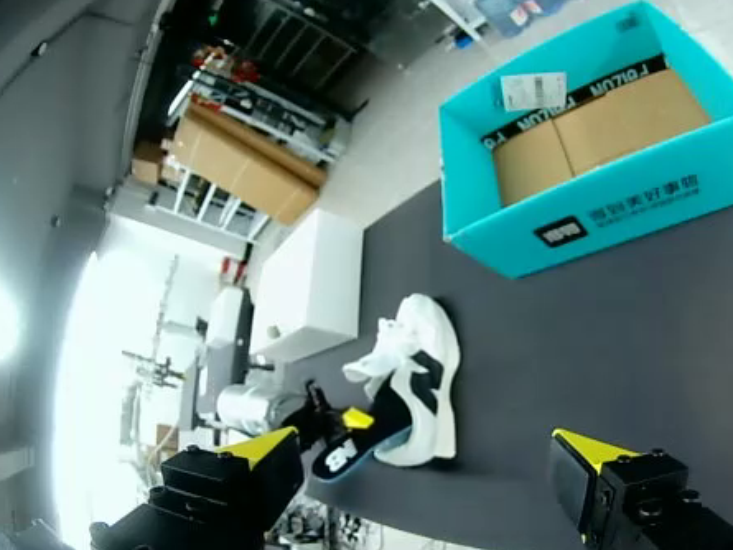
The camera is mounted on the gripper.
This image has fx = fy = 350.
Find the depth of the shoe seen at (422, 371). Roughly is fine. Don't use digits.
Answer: Fifty-one centimetres.
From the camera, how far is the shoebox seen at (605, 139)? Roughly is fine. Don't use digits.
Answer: Forty-two centimetres.
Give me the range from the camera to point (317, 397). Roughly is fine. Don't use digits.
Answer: Fifty-two centimetres.
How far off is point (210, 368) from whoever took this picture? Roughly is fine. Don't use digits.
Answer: Two hundred twenty-five centimetres.
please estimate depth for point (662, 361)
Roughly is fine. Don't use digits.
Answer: Twenty-eight centimetres.
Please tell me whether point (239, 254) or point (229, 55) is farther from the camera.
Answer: Point (239, 254).
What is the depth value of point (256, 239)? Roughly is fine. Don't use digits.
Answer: Five hundred twenty-nine centimetres.
